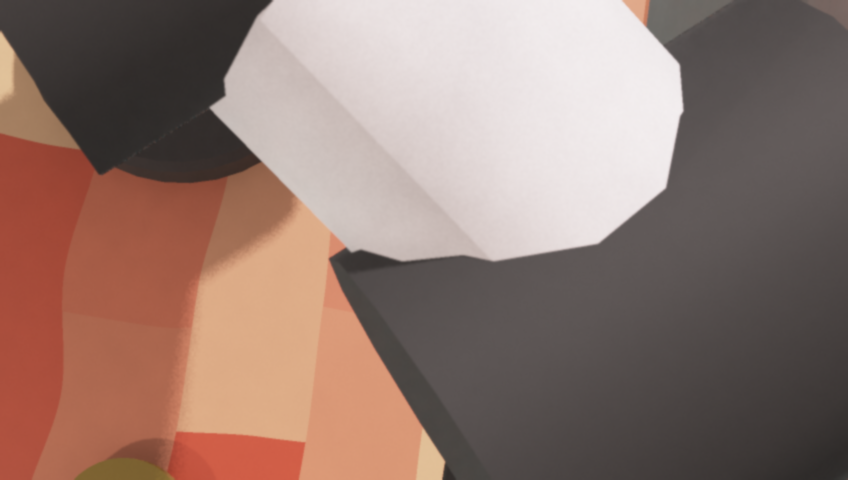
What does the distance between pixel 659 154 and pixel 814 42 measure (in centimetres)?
4.3

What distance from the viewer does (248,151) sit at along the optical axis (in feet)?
2.494

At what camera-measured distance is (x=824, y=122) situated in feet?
1.155

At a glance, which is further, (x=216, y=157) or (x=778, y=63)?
(x=216, y=157)

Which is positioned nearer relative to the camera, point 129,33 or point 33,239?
point 129,33

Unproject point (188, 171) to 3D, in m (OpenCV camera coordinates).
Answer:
(-0.106, -0.031, 0.759)

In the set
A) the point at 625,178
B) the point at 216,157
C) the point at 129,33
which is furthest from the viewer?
the point at 216,157

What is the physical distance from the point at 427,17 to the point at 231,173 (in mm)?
454

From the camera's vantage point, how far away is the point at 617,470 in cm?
34.1

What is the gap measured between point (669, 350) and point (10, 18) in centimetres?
14.5

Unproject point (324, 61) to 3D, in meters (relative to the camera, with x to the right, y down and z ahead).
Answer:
(-0.020, -0.036, 0.340)

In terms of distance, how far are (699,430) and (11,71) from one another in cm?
52.9

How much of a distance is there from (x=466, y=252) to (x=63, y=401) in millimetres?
459

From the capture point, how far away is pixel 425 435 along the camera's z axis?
2.548 feet

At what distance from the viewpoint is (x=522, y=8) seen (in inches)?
13.60

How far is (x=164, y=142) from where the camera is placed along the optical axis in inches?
29.79

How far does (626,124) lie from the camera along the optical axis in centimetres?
35.1

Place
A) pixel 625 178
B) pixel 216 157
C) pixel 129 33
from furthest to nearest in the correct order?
1. pixel 216 157
2. pixel 625 178
3. pixel 129 33

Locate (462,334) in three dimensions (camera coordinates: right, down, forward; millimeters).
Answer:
(8, 19, 344)

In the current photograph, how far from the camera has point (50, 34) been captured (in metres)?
0.318

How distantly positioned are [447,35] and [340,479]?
46.0 centimetres

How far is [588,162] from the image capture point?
0.348m

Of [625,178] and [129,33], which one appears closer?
[129,33]
